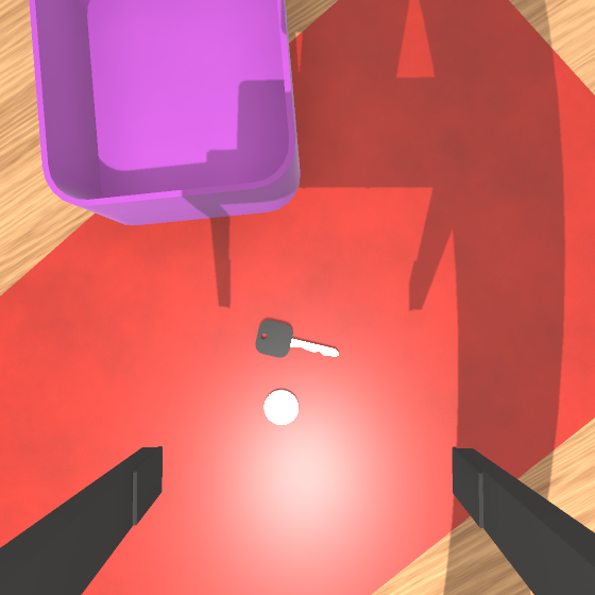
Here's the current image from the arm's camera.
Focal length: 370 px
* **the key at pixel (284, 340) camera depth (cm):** 25.5
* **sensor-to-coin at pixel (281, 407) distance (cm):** 25.6
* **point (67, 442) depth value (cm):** 26.6
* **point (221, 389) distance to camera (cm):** 26.0
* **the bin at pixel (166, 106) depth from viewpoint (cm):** 26.0
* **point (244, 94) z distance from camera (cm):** 25.7
